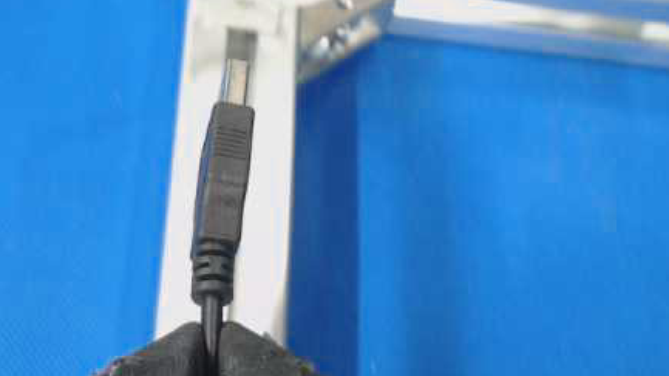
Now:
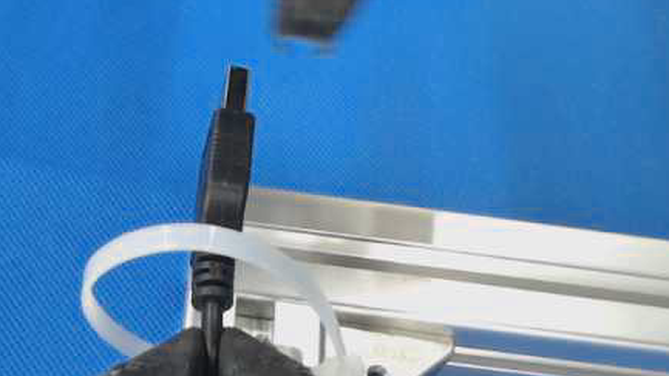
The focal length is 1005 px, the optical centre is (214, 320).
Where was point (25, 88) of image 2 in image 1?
out of view
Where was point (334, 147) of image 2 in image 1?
out of view
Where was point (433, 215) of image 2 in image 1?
out of view
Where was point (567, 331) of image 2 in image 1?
out of view
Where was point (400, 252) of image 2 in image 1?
out of view
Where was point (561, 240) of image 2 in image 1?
out of view
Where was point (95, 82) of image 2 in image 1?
out of view
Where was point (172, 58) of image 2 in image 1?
out of view
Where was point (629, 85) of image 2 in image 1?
out of view
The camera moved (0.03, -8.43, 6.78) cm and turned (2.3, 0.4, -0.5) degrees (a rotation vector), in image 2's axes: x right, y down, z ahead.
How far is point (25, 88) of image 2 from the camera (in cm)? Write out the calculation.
Same point in image 1: out of view, so can't triangulate
Depth by eye ≈ 26.1 cm
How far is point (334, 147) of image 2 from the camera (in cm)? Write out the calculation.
Same point in image 1: out of view, so can't triangulate
Depth by eye ≈ 26.0 cm
